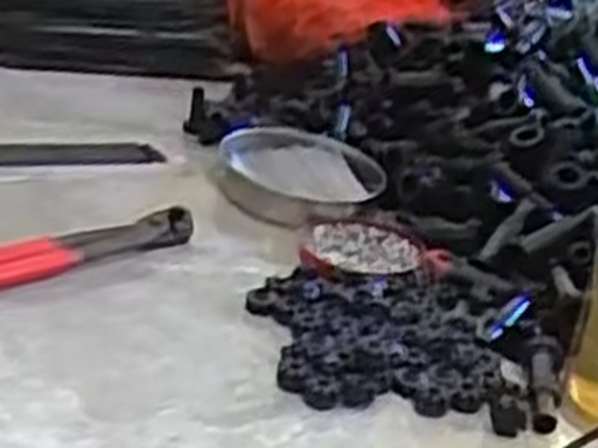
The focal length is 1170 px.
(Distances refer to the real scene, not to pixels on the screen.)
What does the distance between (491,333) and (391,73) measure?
0.359 metres

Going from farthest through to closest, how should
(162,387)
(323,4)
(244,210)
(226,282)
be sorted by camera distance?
(323,4) → (244,210) → (226,282) → (162,387)

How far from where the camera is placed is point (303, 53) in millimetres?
1086

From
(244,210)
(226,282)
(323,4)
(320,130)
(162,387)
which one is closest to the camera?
(162,387)

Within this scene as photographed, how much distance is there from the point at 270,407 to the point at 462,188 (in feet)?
0.884

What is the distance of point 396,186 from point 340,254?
7.3 centimetres

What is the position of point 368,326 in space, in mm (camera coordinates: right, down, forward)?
(39, 58, 659)

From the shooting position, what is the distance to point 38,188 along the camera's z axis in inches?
33.00

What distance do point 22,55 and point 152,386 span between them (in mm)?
532

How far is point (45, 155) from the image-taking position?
0.857m

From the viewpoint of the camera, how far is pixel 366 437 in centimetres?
58.8

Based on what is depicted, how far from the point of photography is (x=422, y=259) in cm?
76.0

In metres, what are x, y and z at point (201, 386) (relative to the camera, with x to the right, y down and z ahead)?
(-0.050, 0.084, 0.605)

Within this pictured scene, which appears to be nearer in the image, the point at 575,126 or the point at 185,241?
the point at 185,241

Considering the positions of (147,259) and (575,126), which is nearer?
(147,259)

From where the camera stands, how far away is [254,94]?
98.1 cm

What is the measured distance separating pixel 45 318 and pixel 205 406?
122 mm

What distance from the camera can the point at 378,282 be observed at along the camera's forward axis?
0.715m

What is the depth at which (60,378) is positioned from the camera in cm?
60.1

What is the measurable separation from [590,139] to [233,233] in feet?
0.852

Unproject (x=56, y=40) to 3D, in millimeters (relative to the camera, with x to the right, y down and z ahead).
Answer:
(-222, -168, 1069)

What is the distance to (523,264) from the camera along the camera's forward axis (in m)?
0.737

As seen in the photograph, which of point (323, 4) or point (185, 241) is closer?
point (185, 241)
